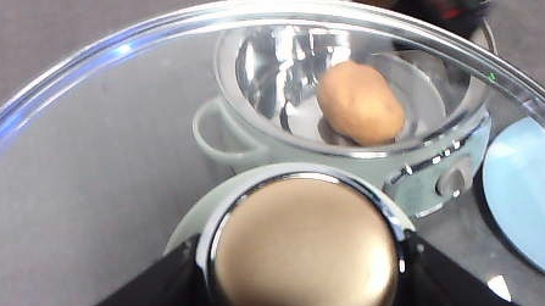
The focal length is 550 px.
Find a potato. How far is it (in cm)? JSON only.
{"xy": [357, 100], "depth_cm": 46.8}
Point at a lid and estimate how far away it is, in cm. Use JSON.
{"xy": [67, 194], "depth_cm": 54.5}
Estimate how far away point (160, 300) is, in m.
0.10
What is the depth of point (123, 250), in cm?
50.6
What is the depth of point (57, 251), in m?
0.51
